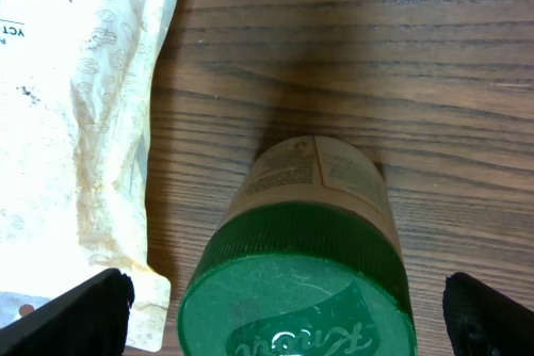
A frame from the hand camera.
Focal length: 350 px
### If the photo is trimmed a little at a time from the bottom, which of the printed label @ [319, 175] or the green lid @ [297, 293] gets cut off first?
the green lid

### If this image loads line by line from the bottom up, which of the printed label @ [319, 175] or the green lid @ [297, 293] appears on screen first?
the green lid

